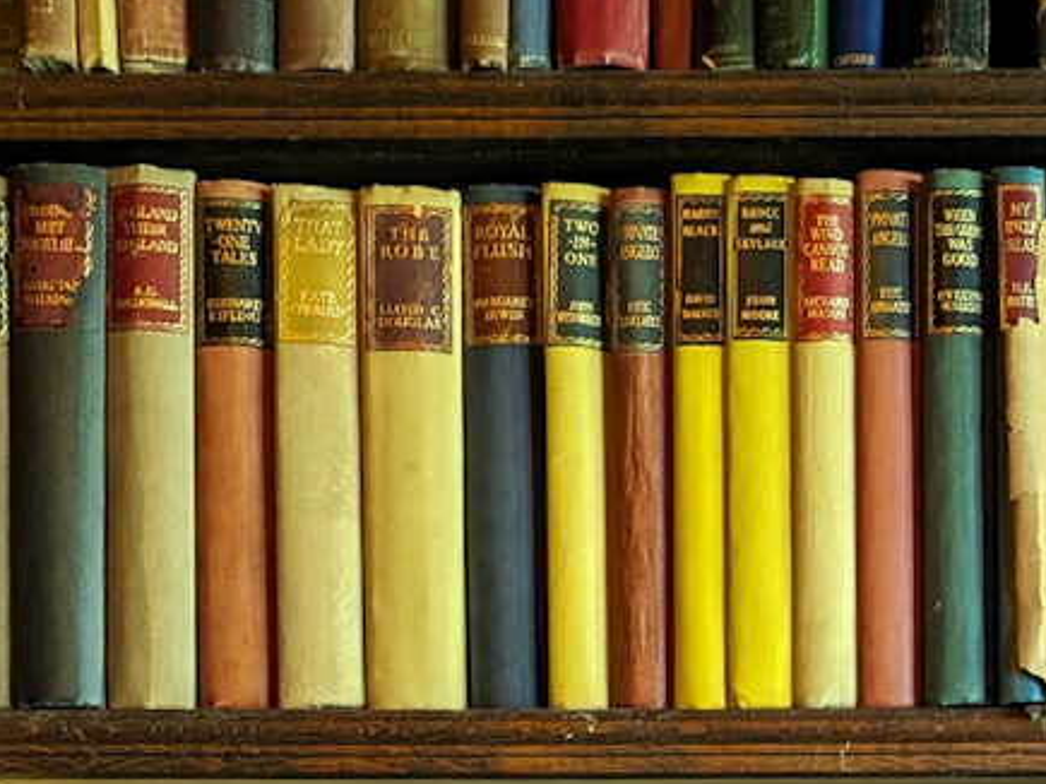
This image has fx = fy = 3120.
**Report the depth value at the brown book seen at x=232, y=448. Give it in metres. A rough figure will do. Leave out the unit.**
1.13

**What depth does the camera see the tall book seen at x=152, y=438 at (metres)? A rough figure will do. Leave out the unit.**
1.13

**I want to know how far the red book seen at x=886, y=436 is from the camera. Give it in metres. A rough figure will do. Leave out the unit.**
1.13

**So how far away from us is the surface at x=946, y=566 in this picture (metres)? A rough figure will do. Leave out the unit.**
1.12

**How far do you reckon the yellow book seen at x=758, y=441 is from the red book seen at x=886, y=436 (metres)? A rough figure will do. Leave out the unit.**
0.05

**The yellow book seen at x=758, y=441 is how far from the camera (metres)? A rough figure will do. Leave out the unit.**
1.13

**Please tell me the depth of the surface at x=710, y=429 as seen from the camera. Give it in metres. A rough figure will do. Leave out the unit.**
1.13

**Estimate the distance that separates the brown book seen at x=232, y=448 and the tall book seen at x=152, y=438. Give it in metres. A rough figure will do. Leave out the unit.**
0.03

